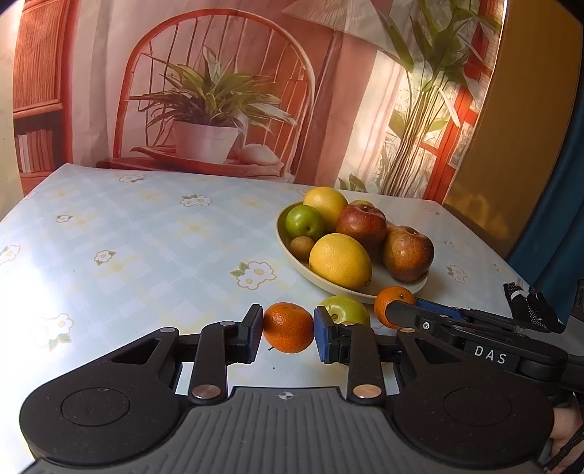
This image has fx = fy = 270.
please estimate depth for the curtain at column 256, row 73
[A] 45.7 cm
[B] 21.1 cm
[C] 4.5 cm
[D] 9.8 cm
[A] 45.7 cm
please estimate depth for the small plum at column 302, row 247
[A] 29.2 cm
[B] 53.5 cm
[A] 29.2 cm
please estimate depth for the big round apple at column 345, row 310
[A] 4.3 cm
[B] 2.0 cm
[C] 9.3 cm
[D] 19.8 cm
[D] 19.8 cm
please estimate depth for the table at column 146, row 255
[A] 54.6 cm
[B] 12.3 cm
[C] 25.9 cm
[C] 25.9 cm
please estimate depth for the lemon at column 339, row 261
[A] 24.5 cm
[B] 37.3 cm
[A] 24.5 cm
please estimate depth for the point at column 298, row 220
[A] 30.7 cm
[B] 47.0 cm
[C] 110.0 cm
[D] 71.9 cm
[A] 30.7 cm
